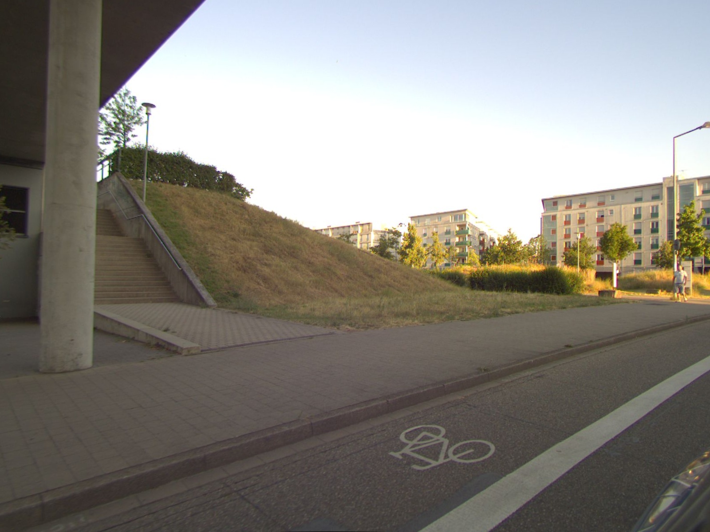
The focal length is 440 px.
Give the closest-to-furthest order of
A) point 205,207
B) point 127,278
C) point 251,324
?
point 251,324 → point 127,278 → point 205,207

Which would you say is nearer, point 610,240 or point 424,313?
point 424,313

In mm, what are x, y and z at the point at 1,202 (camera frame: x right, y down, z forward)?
(-6585, -1131, 7858)

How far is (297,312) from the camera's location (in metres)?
12.1

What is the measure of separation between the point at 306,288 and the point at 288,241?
5.41 meters

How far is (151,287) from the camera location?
14.3 metres

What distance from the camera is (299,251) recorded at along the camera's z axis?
21144 millimetres

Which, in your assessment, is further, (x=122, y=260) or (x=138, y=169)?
(x=138, y=169)

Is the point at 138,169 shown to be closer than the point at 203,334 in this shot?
No

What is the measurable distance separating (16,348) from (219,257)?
946 cm

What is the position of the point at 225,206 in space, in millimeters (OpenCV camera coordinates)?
(-6658, -2910, 22150)

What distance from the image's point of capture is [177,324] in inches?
365

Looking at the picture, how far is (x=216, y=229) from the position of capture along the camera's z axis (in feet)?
62.9

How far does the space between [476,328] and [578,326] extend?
2.56 metres

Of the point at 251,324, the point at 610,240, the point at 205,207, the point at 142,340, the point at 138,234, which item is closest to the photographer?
the point at 142,340

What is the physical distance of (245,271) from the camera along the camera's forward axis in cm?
1624

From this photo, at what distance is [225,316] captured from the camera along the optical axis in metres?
10.7

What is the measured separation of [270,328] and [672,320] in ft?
36.3

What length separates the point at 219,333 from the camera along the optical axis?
8320 mm

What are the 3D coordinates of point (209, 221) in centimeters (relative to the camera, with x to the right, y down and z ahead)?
(-663, -195, 1973)

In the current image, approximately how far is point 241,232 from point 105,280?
7.25 metres

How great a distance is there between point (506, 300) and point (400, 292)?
192 inches

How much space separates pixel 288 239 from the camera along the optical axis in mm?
22153
